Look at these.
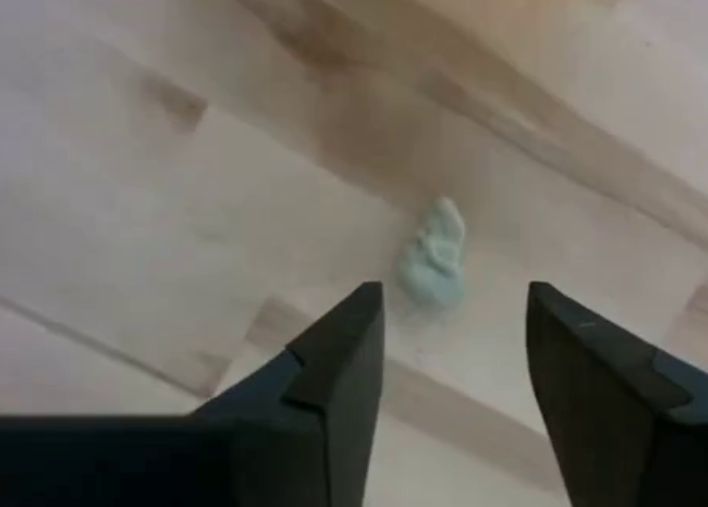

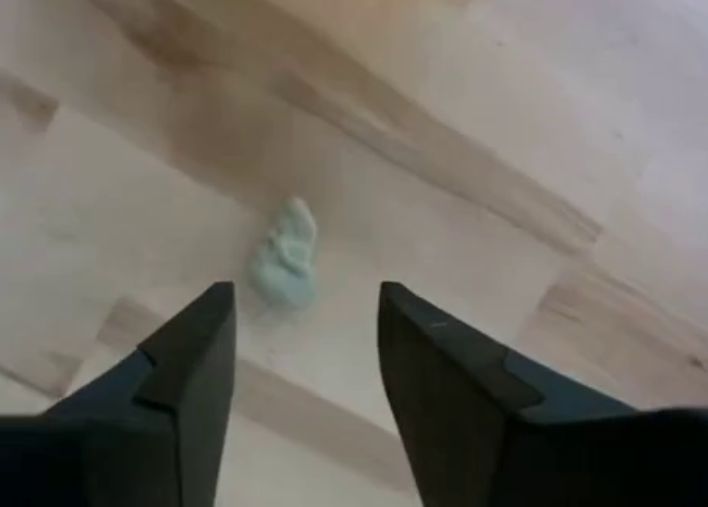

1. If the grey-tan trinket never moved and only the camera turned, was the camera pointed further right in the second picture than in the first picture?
Yes.
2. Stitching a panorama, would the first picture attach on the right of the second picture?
No.
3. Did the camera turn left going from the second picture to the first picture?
Yes.
